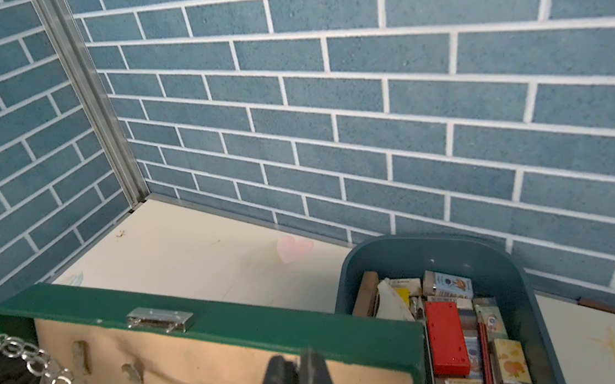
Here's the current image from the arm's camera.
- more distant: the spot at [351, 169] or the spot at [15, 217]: the spot at [15, 217]
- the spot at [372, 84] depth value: 38.2 centimeters
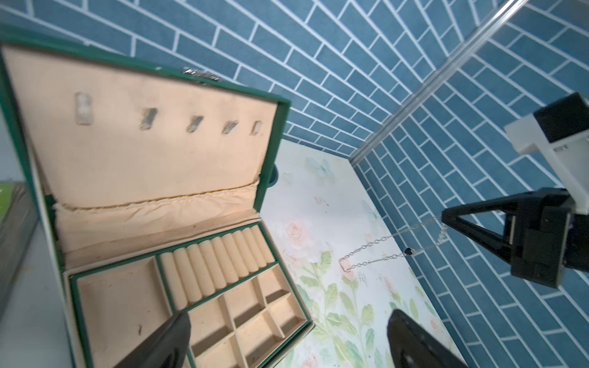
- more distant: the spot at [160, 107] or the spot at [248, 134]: the spot at [248, 134]
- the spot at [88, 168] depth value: 17.2 centimeters
